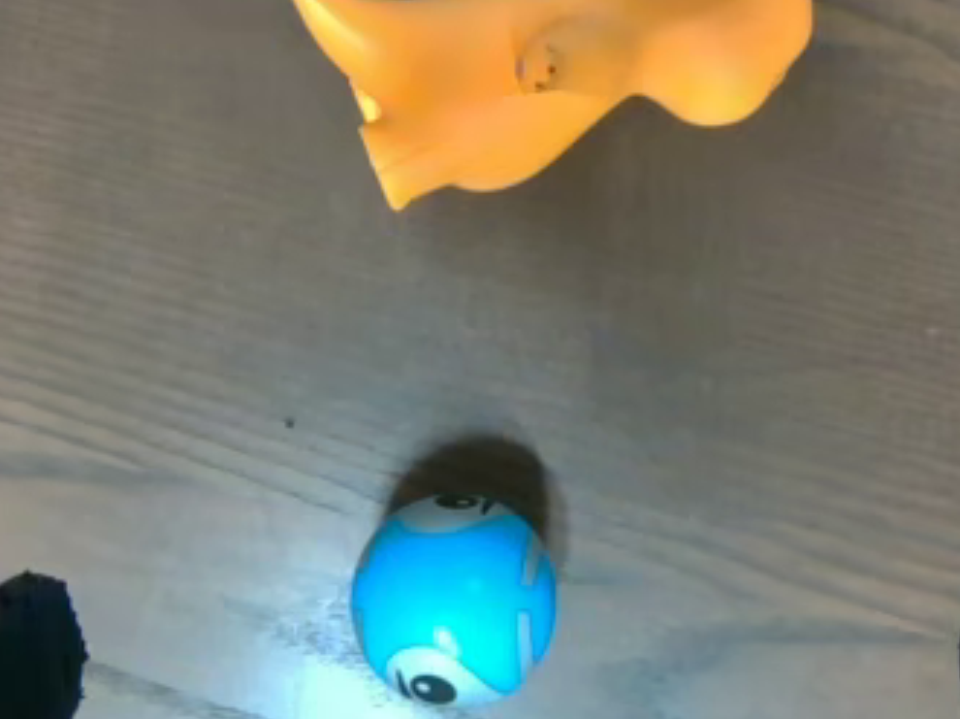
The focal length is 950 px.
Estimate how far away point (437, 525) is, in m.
0.26
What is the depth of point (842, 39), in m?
0.32
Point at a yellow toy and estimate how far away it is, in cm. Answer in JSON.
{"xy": [487, 65], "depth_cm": 25.3}
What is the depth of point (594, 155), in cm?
31.4
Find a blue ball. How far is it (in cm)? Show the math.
Pixel: (455, 574)
Edges: (453, 496), (453, 705)
Apparent span = 705 − 496 = 209 px
Physical span ≈ 5.5 cm
Depth = focal length × physical span ÷ apparent span = 950 × 5.5 ÷ 209 = 25.0 cm
